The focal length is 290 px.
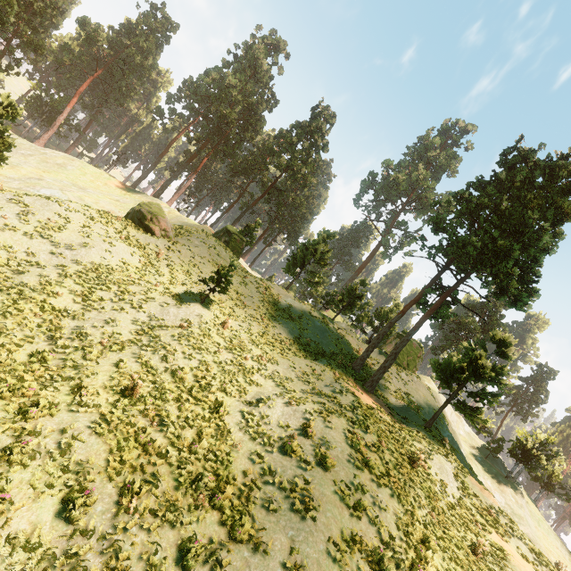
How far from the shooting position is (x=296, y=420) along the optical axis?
13070mm

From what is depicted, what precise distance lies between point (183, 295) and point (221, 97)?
5029cm

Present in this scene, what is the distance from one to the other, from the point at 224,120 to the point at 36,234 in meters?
41.9

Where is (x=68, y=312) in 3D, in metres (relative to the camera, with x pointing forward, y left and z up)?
(14.41, 10.96, -1.37)

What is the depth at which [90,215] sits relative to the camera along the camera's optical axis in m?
21.5

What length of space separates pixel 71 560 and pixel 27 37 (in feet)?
209

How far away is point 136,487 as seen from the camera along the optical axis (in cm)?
753

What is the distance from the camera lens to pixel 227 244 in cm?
3778

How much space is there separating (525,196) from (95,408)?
1170 inches

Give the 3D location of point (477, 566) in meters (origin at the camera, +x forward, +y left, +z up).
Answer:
(10.95, -7.38, -10.80)

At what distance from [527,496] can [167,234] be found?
53430 mm

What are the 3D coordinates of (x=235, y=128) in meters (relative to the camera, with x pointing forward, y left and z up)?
(54.72, 9.49, 30.18)

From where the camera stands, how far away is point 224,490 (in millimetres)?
8805

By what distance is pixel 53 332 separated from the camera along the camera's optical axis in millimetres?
13047

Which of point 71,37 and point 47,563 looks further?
point 71,37

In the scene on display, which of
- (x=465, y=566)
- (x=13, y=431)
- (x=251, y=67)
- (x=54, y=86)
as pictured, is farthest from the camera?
(x=54, y=86)

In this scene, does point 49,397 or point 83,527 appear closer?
point 83,527

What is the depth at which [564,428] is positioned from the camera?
226ft

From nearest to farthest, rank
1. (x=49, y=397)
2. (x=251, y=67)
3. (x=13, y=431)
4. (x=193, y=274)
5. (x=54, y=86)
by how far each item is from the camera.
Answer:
(x=13, y=431)
(x=49, y=397)
(x=193, y=274)
(x=251, y=67)
(x=54, y=86)

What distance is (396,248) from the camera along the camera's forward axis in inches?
2378

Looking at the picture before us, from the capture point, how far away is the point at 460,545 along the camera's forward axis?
11.4 m

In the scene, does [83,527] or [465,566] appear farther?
[465,566]

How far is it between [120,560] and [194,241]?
27074mm
